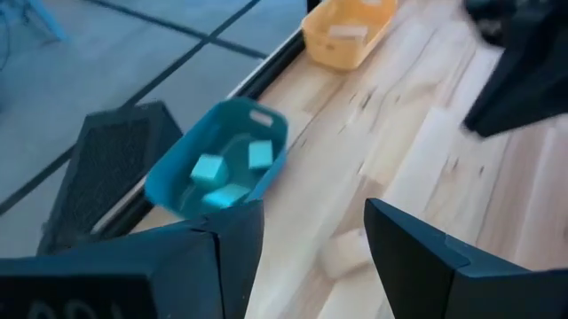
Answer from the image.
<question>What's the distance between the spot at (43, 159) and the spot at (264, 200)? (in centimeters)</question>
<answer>about 185cm</answer>
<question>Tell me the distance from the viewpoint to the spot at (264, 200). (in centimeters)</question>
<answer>about 34cm</answer>
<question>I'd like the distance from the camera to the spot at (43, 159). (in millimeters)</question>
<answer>about 1599mm</answer>
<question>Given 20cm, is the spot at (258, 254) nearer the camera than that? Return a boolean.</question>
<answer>true</answer>
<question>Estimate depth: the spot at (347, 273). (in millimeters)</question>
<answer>about 281mm</answer>
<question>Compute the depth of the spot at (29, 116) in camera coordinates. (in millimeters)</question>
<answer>about 1816mm</answer>
